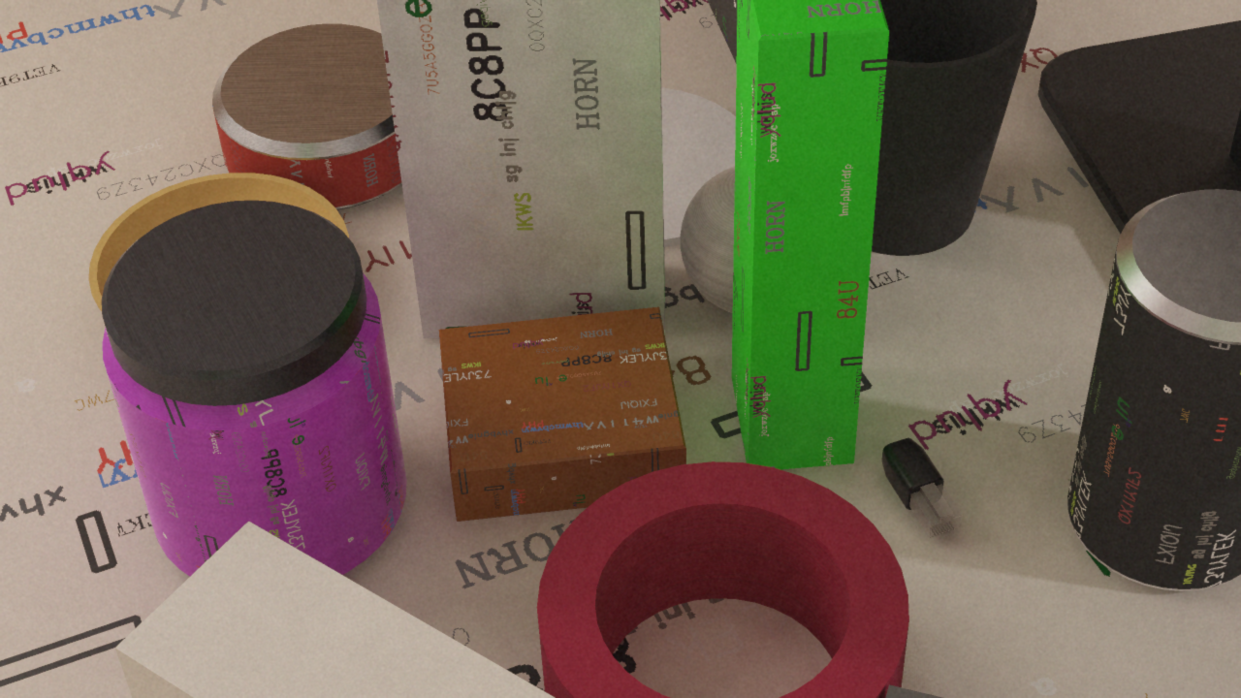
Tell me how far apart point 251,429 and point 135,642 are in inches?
2.91

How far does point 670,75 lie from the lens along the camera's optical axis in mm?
863

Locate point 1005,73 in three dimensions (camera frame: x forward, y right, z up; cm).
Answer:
(72.1, 13.6, 9.8)

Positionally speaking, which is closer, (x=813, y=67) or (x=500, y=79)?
(x=813, y=67)

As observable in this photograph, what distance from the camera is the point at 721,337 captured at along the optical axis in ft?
2.467

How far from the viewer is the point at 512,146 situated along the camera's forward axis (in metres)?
0.689

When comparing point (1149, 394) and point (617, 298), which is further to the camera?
point (617, 298)

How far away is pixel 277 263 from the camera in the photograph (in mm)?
631

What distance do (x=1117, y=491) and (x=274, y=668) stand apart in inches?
10.54

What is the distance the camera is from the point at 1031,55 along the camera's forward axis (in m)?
0.866

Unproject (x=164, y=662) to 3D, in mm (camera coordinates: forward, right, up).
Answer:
(568, -127, -87)

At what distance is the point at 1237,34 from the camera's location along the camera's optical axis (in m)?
0.856

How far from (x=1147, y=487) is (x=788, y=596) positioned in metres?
0.118

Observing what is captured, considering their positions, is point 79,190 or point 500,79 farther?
point 79,190

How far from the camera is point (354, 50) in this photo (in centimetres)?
82.4

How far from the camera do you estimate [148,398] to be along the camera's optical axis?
2.017 ft

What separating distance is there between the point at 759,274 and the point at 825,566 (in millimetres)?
93
